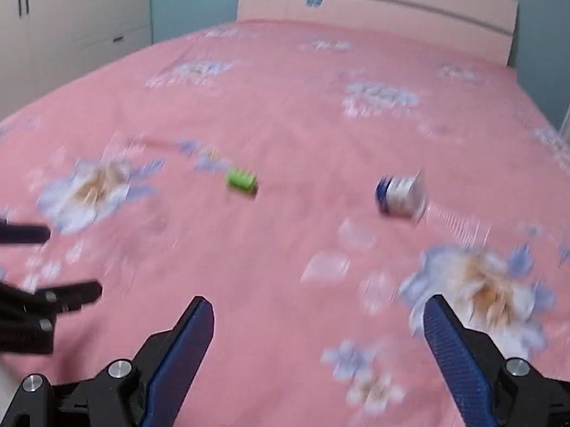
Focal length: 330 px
The real width of the cup at [401, 194] is roughly 2.9 inches.
Measured point to point, the block at [243, 181] and the cup at [401, 194] are 8.9 inches apart.
